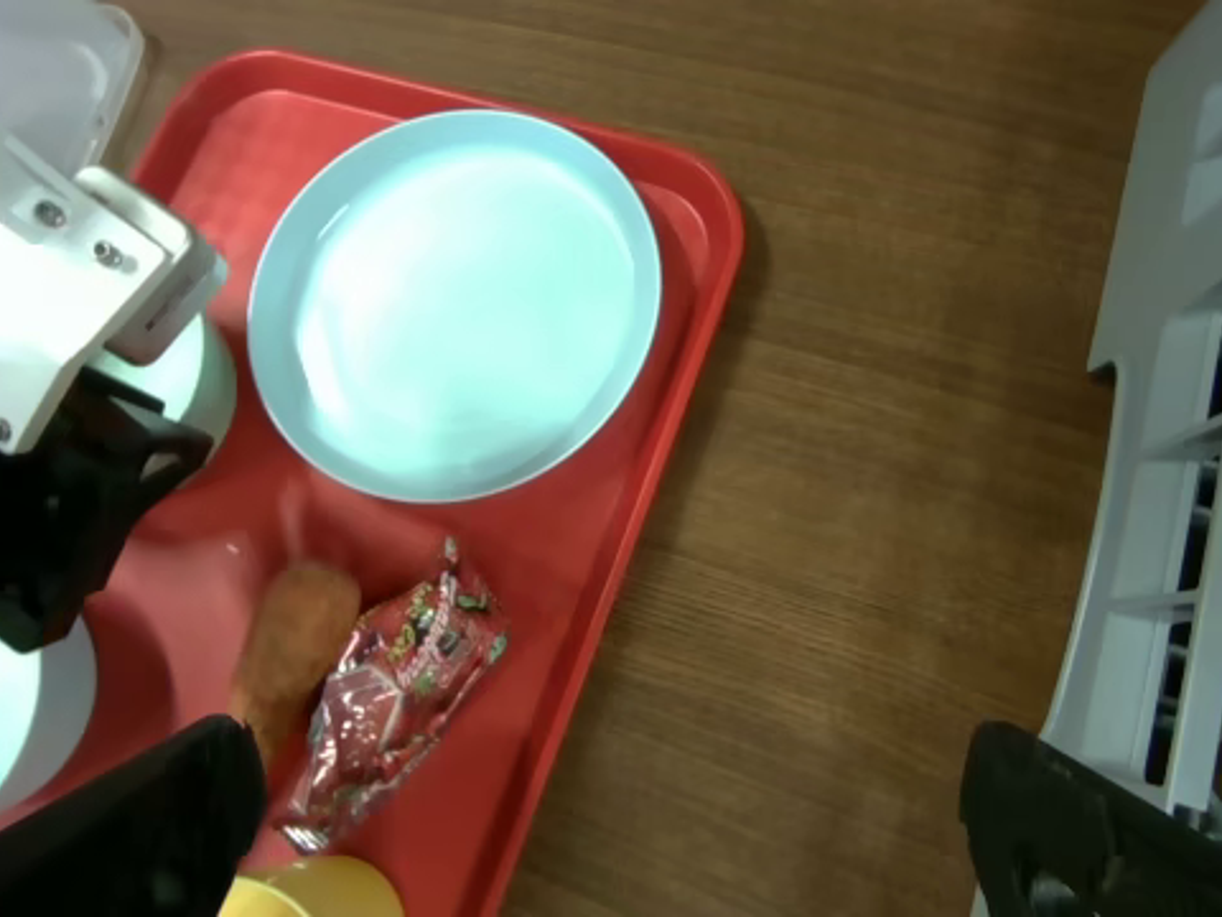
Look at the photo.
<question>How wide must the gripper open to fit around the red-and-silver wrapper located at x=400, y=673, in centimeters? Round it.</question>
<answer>Probably around 5 centimeters.</answer>
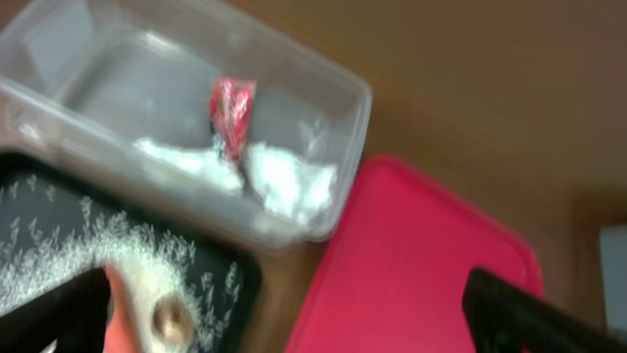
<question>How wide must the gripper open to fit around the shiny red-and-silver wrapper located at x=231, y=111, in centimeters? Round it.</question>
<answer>Probably around 5 centimeters.</answer>
